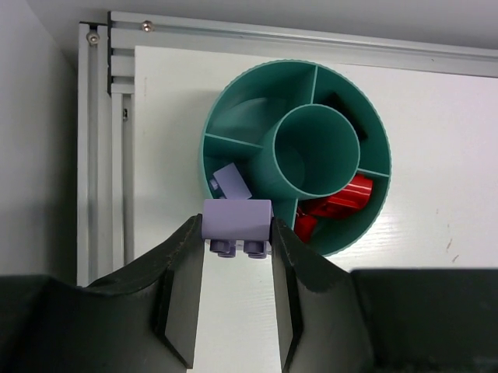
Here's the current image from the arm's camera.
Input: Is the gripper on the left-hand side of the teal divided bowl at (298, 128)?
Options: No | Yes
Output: Yes
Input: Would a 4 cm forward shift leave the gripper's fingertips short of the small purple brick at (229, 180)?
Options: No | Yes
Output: Yes
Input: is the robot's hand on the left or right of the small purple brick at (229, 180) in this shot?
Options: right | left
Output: right
